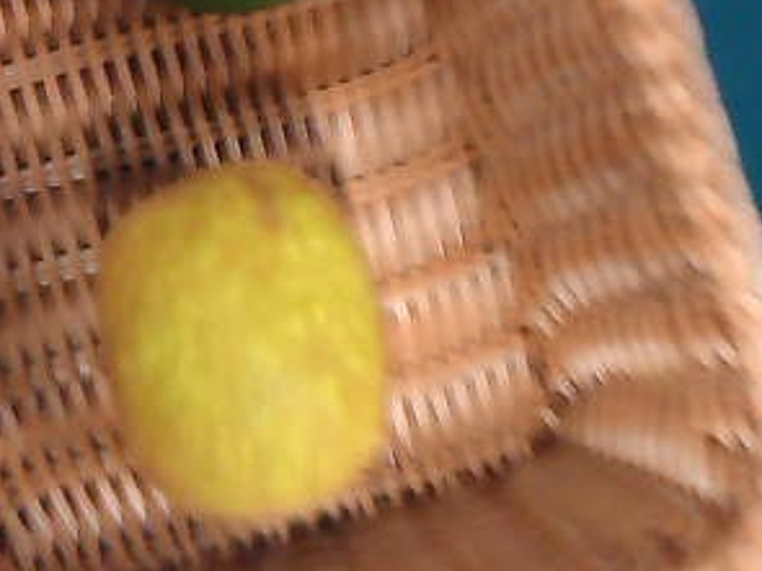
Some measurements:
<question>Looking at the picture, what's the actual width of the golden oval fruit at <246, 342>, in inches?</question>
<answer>2.1 inches</answer>
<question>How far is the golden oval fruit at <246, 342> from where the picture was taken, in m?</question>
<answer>0.223 metres</answer>
